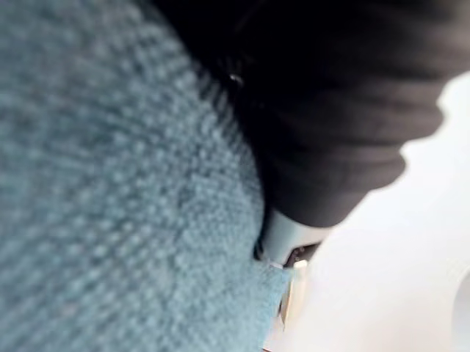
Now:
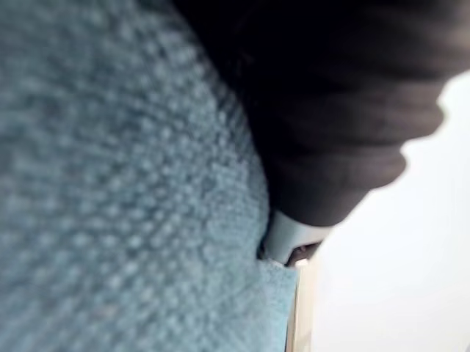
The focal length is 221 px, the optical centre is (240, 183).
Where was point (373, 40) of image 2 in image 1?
on the gripper
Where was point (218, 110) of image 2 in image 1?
moved
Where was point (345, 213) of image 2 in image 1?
on the gripper
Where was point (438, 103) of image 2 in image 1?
on the gripper
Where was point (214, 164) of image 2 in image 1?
moved
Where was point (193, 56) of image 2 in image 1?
moved
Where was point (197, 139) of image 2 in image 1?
moved
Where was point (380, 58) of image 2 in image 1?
on the gripper
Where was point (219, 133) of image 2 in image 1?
moved
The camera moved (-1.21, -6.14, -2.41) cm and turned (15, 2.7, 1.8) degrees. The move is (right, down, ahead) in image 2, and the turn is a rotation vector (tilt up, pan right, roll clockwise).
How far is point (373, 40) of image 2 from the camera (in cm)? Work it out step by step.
Match in image 1: it moves with the camera, so can't triangulate
Estimated depth ≈ 4.3 cm
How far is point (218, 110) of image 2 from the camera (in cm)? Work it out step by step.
Match in image 1: it moved, so can't triangulate
Estimated depth ≈ 5.7 cm
